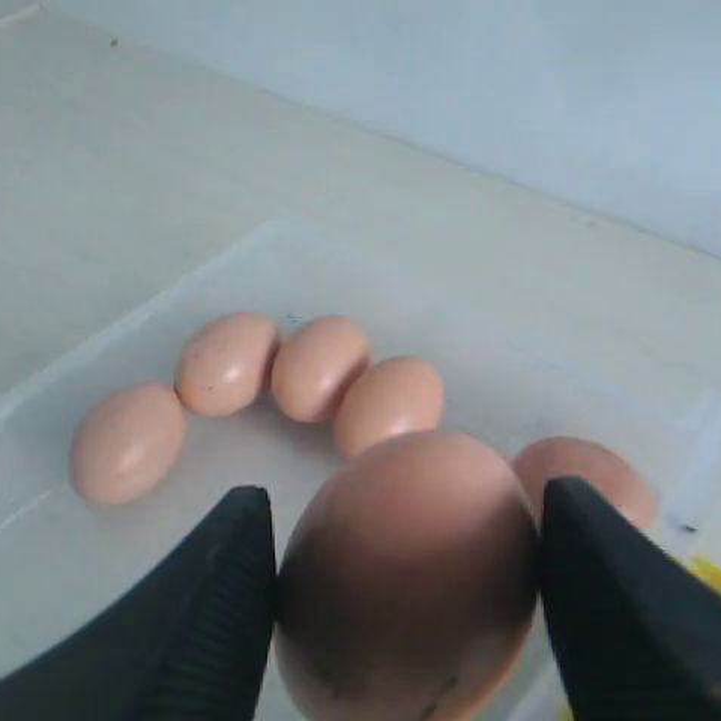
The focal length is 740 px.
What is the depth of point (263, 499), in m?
0.112
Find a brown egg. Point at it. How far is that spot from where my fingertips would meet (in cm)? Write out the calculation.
Where the fingertips would meet: at (405, 539), depth ≈ 12.0 cm
Brown egg: at (406, 579), depth ≈ 10.1 cm
Forward = object depth - fingertip depth = 10.1 - 12.0 = -1.9 cm
Right of the fingertips ≈ 0.0 cm
Down from the fingertips ≈ 0.0 cm
Straight-line distance = √(forward² + right² + down²) = √((-1.9)² + 0.0² + 0.0²) = 1.9 cm
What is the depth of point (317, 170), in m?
0.526
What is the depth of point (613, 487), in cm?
28.0
